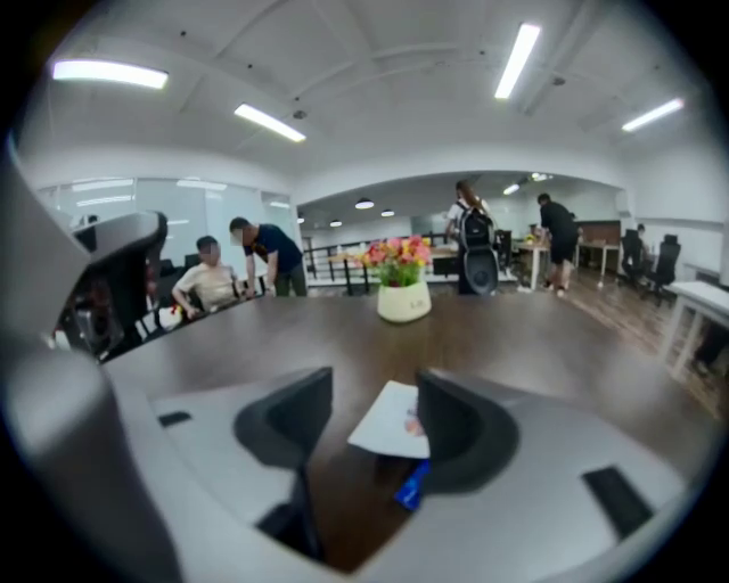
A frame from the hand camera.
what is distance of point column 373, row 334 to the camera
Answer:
Its depth is about 0.350 m.
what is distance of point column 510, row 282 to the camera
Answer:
Its depth is about 2.687 m.
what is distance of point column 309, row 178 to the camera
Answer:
Its depth is about 3.452 m.
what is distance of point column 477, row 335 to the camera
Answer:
Its depth is about 0.282 m.
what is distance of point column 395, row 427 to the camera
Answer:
Its depth is about 0.140 m.
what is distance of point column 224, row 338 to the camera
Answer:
Its depth is about 0.382 m.
